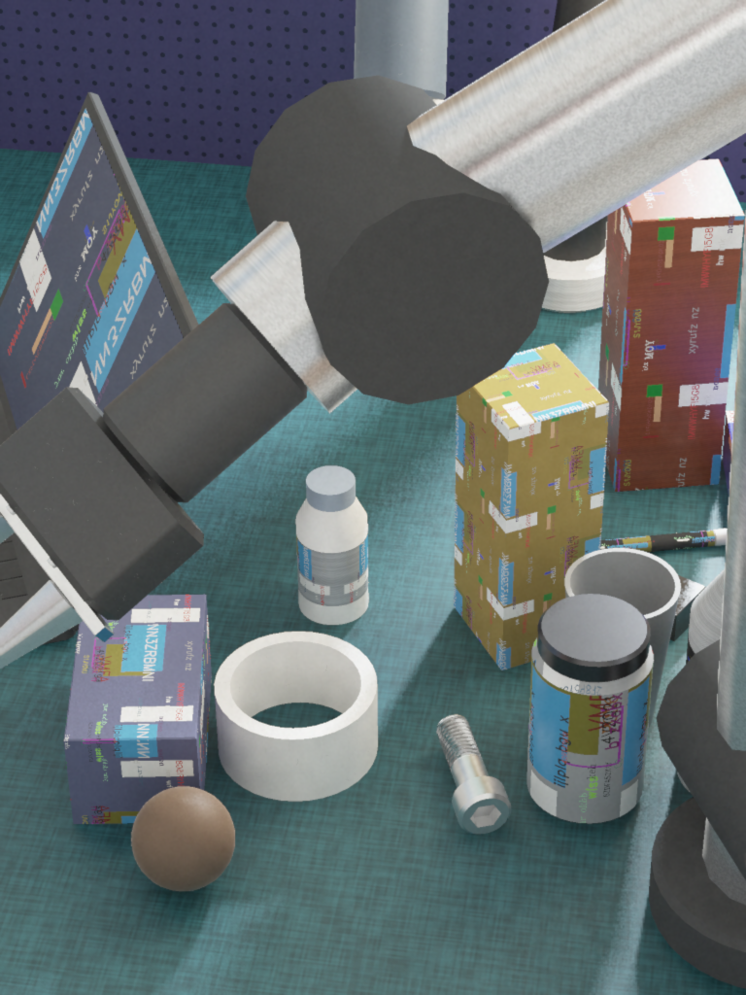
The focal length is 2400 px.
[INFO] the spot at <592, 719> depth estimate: 1.31m
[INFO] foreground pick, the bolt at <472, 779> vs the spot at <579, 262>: the bolt at <472, 779>
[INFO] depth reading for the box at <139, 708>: 1.35m
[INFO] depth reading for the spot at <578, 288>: 1.77m
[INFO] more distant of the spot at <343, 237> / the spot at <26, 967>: the spot at <26, 967>
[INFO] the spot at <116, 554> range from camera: 1.00m
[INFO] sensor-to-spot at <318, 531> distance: 1.46m
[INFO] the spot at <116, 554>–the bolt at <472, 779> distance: 0.41m
